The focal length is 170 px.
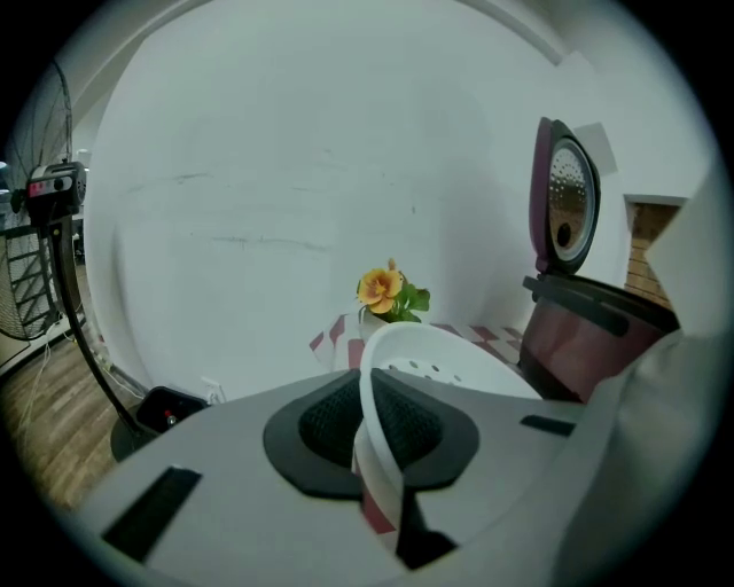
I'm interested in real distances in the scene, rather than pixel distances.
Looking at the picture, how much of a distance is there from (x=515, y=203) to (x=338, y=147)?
1.538 feet

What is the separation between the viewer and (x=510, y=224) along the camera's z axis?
0.368 metres

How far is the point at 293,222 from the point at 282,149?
0.163 meters

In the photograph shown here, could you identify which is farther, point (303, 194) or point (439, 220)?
point (439, 220)

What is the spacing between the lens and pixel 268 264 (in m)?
0.348

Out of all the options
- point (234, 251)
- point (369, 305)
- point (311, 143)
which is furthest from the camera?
point (234, 251)

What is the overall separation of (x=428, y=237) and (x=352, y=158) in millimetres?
233

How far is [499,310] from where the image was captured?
0.436 metres

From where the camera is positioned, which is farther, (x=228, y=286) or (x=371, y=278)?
(x=228, y=286)

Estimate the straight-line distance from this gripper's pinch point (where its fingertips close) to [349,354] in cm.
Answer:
15.9

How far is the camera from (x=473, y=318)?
43.3cm

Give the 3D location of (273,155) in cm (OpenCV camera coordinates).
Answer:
(-19.1, -27.8, 28.5)

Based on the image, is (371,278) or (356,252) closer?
(371,278)

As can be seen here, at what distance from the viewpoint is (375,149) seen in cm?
30.2

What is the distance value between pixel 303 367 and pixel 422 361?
36.0cm

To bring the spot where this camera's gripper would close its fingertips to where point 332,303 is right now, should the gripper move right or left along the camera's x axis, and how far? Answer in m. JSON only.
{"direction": "left", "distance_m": 0.082}

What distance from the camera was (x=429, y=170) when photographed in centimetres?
32.1

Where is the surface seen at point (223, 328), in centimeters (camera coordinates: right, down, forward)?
(-37.6, 10.9, 37.8)

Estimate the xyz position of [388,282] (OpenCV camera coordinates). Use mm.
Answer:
(31, -7, 229)

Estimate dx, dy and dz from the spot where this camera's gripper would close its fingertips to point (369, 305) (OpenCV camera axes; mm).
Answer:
(-1, -30, 115)

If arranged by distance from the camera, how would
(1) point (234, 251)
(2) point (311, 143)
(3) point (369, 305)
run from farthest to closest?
1. (1) point (234, 251)
2. (2) point (311, 143)
3. (3) point (369, 305)

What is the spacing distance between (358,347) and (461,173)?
1.431 feet

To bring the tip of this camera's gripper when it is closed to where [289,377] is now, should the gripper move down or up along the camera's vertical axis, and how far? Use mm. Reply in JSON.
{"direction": "down", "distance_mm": 199}

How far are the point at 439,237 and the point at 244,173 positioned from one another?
455 mm

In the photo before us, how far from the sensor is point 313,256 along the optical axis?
0.353 m

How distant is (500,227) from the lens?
1.210 ft

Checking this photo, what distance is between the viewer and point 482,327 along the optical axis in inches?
17.18
